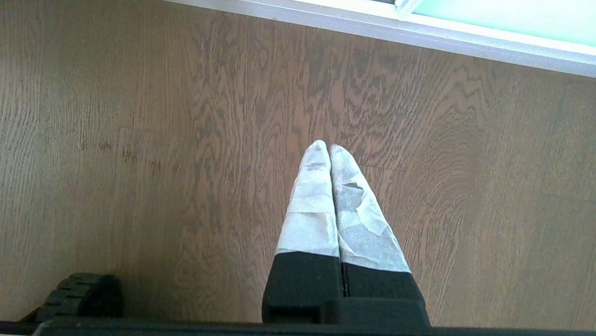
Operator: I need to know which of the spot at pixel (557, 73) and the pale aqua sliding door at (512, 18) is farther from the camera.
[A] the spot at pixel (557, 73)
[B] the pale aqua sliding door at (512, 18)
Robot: [A]
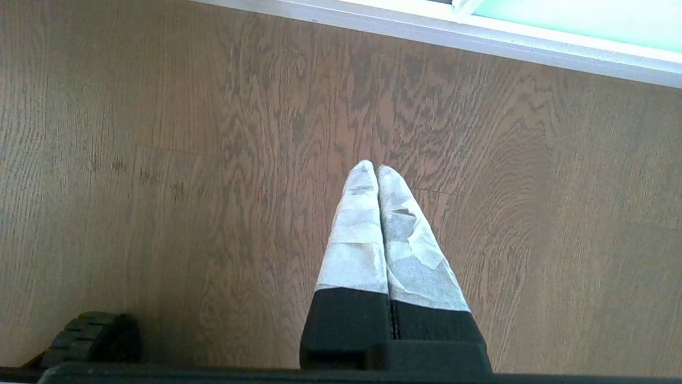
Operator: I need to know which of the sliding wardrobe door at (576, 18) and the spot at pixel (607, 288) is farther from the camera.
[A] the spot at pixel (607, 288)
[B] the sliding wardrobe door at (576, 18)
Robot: [A]
